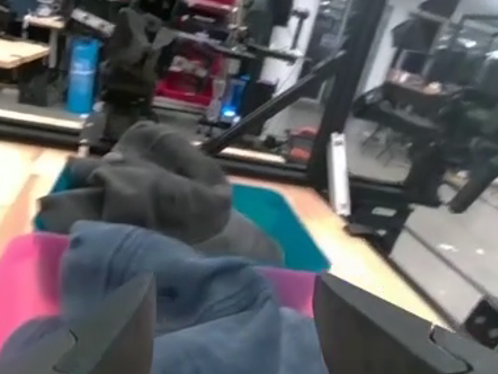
> Before grasping the pink bin seen at [13, 301], what lateral and vertical alignment move is needed, in centimeters? Tell me briefly.
Just 14.5 centimetres left and 10.3 centimetres down.
> Would moving the gripper 20 centimetres in its pointing direction leave it still before the blue bin seen at [261, 204]? Write 1 for yes and 0 for no.
1
> Would a move to the left bring the gripper in line with the blue bin seen at [261, 204]? Write 1 for yes and 0 for no.
0
> I need the approach-axis distance from the fingertips to the pink bin seen at [13, 301]. Measure in centimeters. Tell me briefly.
17.2 centimetres more.
